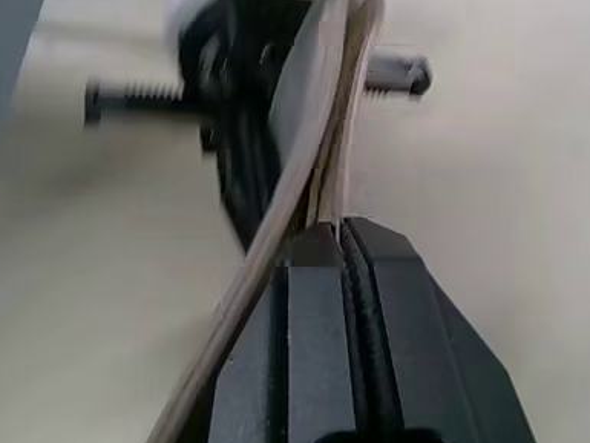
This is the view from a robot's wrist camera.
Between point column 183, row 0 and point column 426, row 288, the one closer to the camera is point column 426, row 288.
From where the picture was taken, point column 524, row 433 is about 6.1 cm away.
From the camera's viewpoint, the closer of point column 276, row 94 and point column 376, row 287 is point column 376, row 287.
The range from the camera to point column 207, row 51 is 18.5 cm.
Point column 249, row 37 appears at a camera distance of 17.8 cm.
